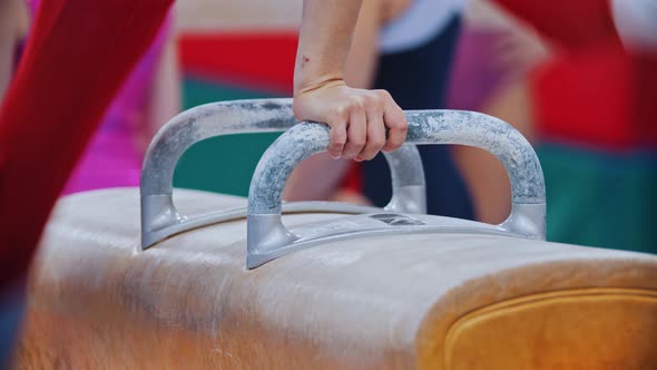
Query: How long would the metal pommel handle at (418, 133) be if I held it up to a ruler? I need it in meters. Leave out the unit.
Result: 0.28
